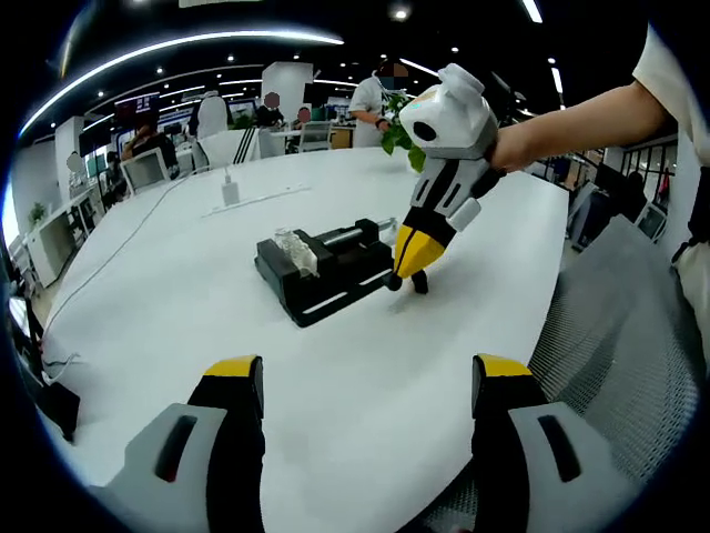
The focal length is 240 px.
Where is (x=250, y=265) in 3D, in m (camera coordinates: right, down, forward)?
(-0.152, 0.008, 0.293)

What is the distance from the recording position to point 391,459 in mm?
117

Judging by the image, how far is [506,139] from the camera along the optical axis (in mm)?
174

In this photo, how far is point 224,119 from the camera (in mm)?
1747

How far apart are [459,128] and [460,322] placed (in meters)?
0.188

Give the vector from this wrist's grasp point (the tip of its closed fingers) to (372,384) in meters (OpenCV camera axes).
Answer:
(0.004, 0.042, 0.054)

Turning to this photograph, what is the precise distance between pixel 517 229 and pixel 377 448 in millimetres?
518

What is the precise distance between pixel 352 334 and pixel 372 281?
0.260 ft

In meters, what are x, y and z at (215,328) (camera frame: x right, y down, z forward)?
(-0.151, 0.070, 0.200)

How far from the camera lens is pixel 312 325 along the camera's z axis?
217 millimetres

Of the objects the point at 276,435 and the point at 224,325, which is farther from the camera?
the point at 224,325

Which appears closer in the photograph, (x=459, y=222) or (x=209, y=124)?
(x=459, y=222)

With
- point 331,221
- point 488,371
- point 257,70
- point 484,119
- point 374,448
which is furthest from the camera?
point 257,70

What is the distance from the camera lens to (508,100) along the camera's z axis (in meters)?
1.451

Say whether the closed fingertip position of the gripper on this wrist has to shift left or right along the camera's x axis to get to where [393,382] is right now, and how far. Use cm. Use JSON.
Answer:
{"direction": "right", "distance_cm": 2.1}

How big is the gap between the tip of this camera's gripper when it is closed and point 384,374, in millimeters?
74

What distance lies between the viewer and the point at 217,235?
0.359 m

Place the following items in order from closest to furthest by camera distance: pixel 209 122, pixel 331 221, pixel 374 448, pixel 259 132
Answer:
pixel 374 448 → pixel 331 221 → pixel 259 132 → pixel 209 122

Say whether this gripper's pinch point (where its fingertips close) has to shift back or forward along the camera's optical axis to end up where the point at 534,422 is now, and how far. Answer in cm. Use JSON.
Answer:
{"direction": "back", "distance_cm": 6.8}

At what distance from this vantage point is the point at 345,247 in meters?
0.294

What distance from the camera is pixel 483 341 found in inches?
8.09

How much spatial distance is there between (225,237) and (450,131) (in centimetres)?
36.9

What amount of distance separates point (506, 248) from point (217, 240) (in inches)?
20.06

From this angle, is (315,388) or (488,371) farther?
(315,388)

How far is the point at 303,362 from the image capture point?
0.183 meters

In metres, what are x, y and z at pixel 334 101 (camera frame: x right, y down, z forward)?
(-0.710, -3.934, 4.888)

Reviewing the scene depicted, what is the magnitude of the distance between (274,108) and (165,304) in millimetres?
4311
